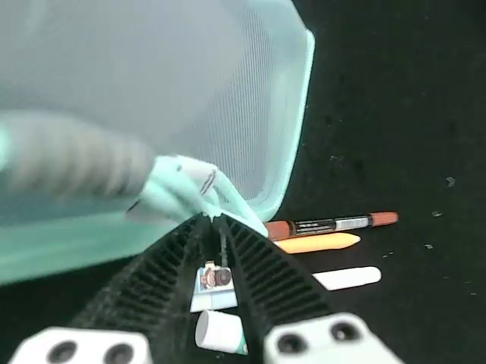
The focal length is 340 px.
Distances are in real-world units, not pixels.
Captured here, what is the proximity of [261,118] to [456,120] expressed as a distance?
0.660ft

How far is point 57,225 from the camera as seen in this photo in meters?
0.176

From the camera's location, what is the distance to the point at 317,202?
0.819 feet

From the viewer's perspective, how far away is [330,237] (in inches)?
9.58

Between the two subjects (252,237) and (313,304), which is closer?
(313,304)

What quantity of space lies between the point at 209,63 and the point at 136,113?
0.063 metres

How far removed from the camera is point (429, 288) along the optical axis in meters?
0.280

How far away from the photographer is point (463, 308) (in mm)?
292

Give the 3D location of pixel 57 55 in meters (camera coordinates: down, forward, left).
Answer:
(-0.068, 0.191, 0.100)

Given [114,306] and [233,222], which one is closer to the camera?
[114,306]

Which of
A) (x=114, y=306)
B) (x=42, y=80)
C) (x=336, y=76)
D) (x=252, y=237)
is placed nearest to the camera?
(x=114, y=306)

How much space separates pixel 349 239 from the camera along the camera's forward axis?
25.1 centimetres

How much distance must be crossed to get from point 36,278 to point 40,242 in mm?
21

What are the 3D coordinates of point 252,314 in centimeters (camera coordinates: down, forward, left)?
(3.5, 8.8, -0.3)

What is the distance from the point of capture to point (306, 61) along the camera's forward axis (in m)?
0.253

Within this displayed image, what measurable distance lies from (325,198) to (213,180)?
0.124 m

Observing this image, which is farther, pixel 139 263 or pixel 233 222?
pixel 233 222

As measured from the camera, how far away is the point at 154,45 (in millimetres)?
221

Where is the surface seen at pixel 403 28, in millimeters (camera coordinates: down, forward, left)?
(-133, 308, -146)

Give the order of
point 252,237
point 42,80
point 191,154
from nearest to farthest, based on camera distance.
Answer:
point 252,237
point 42,80
point 191,154

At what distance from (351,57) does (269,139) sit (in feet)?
0.348

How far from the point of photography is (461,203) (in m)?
0.308

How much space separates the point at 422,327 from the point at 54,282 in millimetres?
265
